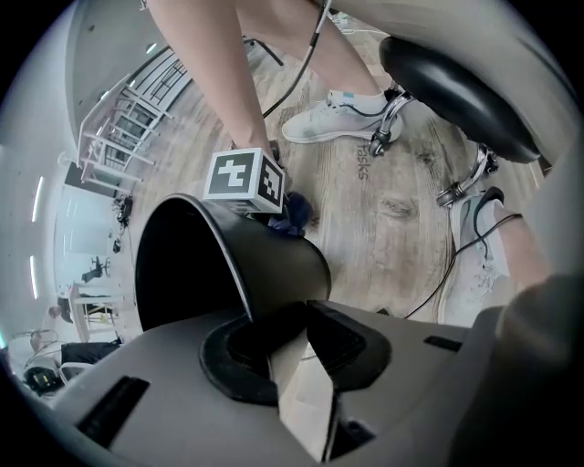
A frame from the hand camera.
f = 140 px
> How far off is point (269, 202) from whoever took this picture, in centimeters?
The depth is 16.7 cm.
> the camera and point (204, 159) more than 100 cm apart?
nope
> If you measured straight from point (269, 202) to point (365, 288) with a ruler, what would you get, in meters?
Around 0.253 m, point to point.
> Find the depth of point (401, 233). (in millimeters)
Its depth is about 245 mm.
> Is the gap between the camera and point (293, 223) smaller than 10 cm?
nope
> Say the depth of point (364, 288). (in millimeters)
Estimated at 257 mm.
